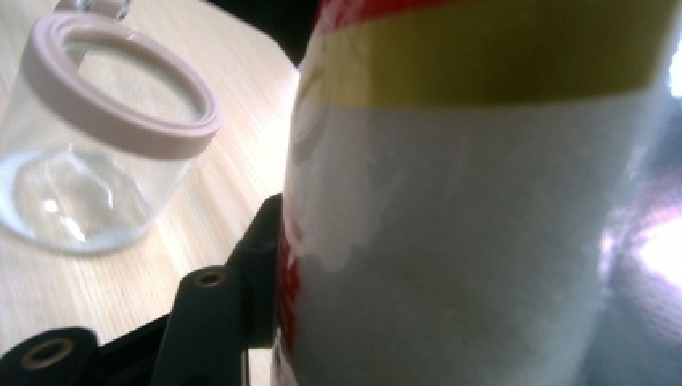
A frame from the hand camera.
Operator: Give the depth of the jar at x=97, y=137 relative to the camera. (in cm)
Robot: 14.0 centimeters
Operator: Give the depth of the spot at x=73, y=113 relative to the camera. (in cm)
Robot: 13.3 centimeters
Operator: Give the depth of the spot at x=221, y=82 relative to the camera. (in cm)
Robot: 42.2 centimeters
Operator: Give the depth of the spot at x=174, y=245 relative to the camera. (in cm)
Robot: 22.4 centimeters
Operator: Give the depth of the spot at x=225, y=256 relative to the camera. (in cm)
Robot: 24.6 centimeters
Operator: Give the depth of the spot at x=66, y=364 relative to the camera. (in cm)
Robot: 5.5 centimeters
